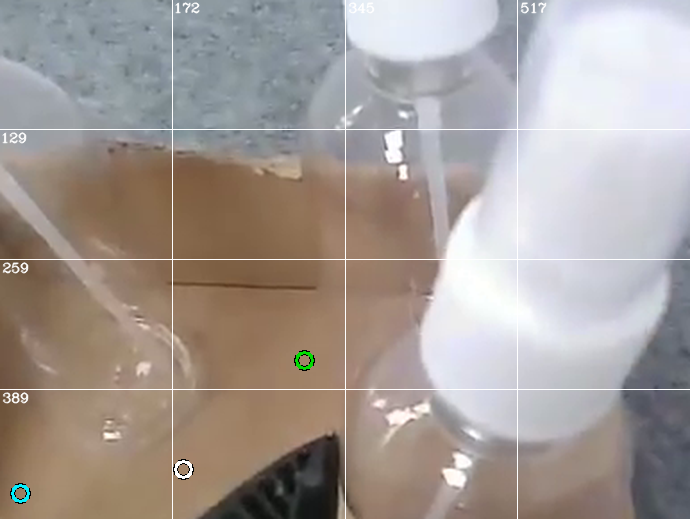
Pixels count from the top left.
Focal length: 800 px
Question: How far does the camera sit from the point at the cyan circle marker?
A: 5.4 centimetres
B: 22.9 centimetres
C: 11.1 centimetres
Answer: B

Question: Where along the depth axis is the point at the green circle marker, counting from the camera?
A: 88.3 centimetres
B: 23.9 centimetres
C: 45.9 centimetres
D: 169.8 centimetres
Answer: B

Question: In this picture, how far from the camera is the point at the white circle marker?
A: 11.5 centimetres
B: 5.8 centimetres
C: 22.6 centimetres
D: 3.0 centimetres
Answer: C

